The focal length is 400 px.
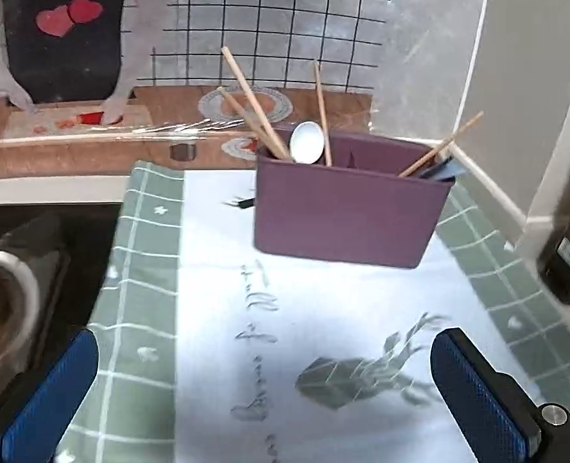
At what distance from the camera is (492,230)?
441 millimetres

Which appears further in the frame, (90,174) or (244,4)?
(90,174)

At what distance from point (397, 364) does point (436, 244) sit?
0.606 ft

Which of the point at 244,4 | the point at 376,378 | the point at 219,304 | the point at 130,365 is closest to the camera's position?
the point at 130,365

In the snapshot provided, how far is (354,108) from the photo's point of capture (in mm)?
504

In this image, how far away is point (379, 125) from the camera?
52.7 cm

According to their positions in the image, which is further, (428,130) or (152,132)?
(428,130)

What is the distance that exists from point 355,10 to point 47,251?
43.8 centimetres

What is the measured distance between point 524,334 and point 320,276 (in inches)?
8.70

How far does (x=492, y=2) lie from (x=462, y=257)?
1.128 ft

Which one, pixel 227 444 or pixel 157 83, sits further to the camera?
pixel 157 83

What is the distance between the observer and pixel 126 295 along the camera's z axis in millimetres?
310

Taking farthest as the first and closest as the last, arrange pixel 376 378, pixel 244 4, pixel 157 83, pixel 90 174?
pixel 90 174
pixel 157 83
pixel 244 4
pixel 376 378

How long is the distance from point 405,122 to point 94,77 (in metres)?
0.422

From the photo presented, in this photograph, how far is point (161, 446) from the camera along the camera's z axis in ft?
0.738

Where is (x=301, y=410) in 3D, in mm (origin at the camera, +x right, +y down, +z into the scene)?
(13, 130, 268)

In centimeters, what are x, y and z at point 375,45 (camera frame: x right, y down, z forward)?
(11.8, -23.3, 45.4)

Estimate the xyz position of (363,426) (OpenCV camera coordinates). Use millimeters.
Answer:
(58, 141, 260)

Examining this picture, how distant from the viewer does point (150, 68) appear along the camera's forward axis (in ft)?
1.395

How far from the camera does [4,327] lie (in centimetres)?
26.6

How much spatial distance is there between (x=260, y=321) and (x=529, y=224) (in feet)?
1.088

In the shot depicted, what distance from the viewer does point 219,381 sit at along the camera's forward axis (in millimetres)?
281

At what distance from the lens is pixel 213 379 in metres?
0.281
